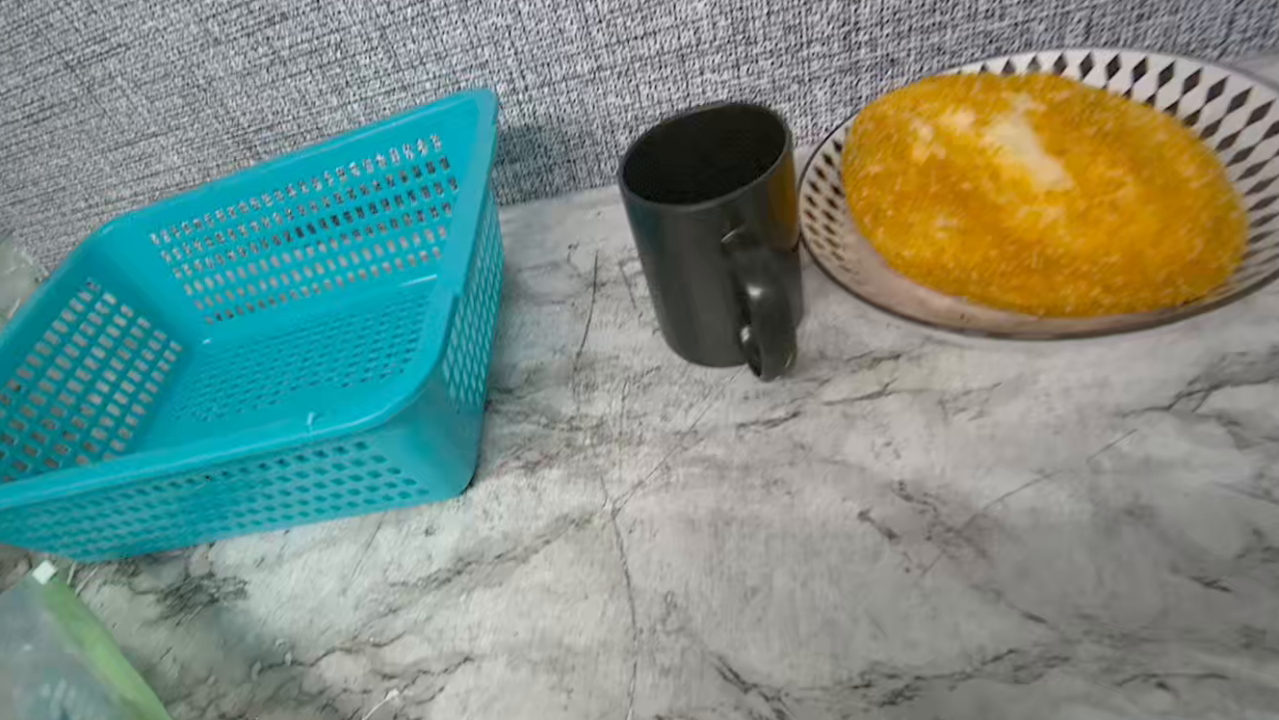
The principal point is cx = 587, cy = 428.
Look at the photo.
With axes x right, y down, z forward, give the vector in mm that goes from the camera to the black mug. [69, -118, 343]
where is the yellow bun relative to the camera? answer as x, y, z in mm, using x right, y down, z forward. [190, -84, 268]
